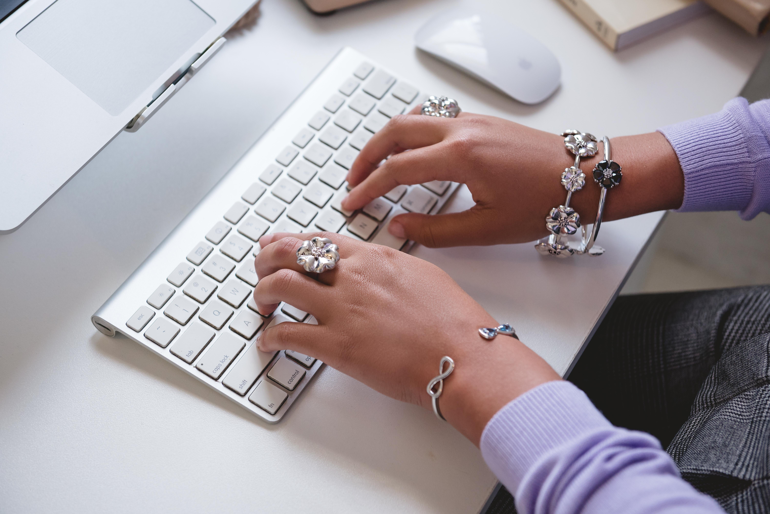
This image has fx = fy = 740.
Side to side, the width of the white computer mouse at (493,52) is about 1.9 inches.
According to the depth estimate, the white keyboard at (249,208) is 19.4 inches from the camera.
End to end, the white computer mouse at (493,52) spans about 4.3 inches.
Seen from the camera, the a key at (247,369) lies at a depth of 17.4 inches.
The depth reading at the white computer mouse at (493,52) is 22.1 inches.
